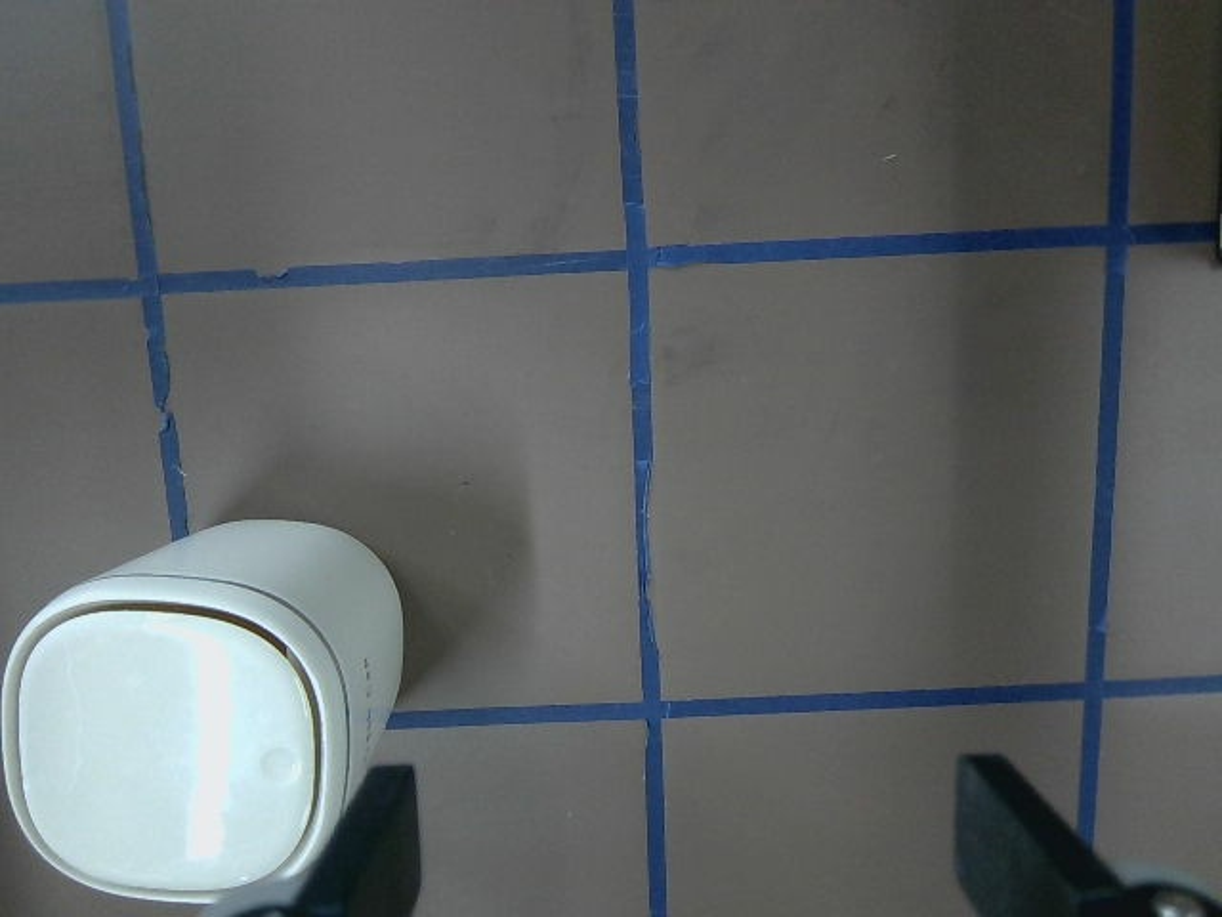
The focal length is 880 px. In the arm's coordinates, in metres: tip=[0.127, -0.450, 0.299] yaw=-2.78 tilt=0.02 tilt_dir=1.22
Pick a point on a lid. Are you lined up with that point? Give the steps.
Lid: at (167, 725)
Going straight down, the gripper lands at: (649, 507)
Offset right in the picture: about -0.186 m
Offset up in the picture: about -0.059 m
Picture right, in the arm's axes = (cos(yaw), sin(yaw)) = (cos(-2.78), sin(-2.78)) = (-0.935, -0.354)
Picture up, in the arm's axes = (-sin(yaw), cos(yaw)) = (0.354, -0.935)
Move = offset right * picture right + offset up * picture up = -0.186 * (-0.935, -0.354) + (-0.059) * (0.354, -0.935) = (0.153, 0.121) m
Target = tip + move = (0.127, -0.450) + (0.153, 0.121) = (0.280, -0.329) m
Distance to move = sqrt(0.153^2 + 0.121^2) = 0.195 m
Lined up (within 0.02 m)? 0.195 >= 0.02, so no
